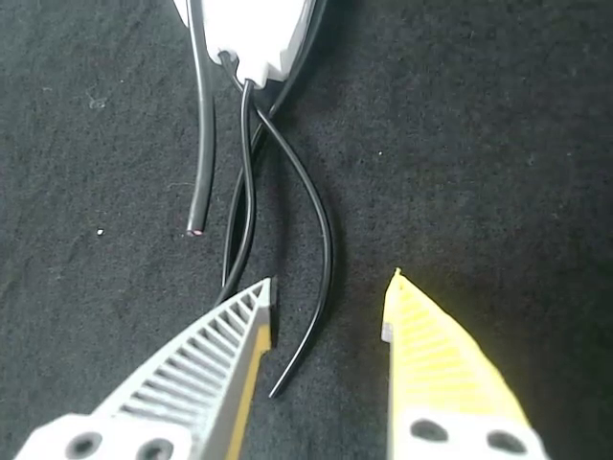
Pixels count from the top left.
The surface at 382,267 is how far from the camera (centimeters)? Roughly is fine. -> I'd estimate 14 centimeters.
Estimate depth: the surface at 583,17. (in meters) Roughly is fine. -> Maybe 0.13 meters.
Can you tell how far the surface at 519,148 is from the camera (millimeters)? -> It's about 135 millimeters away.
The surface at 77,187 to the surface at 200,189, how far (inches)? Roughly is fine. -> Around 3 inches.
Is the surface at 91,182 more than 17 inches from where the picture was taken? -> no
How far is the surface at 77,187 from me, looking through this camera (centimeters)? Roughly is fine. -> Depth: 18 centimeters.
